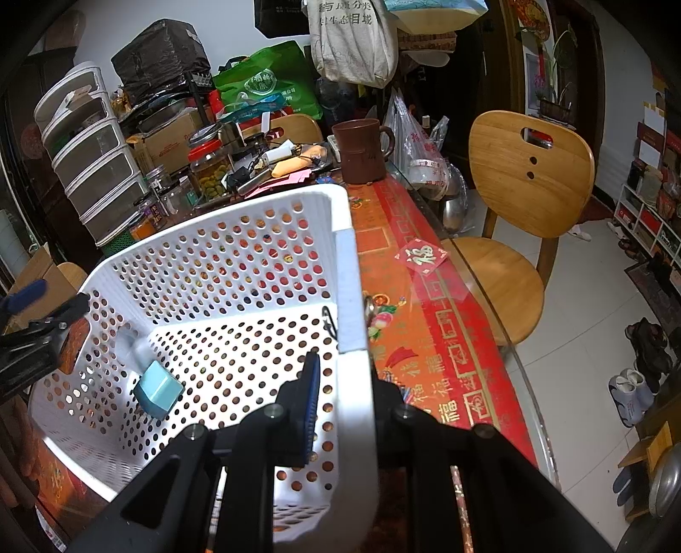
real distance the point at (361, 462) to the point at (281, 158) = 58.3 centimeters
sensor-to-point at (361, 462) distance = 6.0 centimeters
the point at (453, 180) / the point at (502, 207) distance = 18.4 centimeters
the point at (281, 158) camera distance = 51.5 centimeters
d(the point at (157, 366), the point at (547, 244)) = 95.3 centimeters
